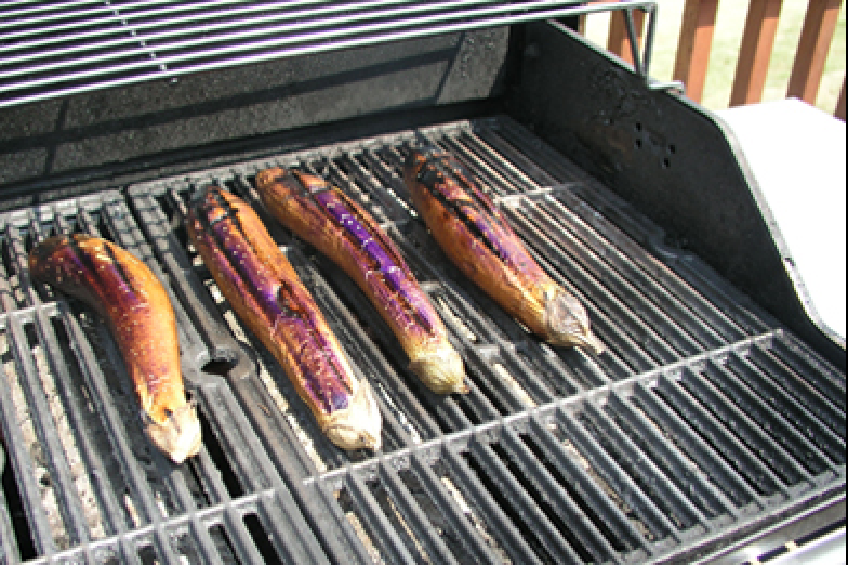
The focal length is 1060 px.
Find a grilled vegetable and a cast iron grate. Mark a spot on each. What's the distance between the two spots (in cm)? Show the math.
Grilled vegetable: pixel (282, 317), depth ≈ 71.0 cm
Cast iron grate: pixel (533, 405), depth ≈ 69.1 cm
Gap across the image ≈ 17.5 cm
Depth gap = 71.0 - 69.1 = 1.9 cm
Total distance = √(gap across the image² + depth gap²) = √(17.5² + 1.9²) = 17.6 cm
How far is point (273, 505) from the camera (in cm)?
62.6
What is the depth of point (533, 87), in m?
0.970
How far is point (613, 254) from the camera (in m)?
0.817
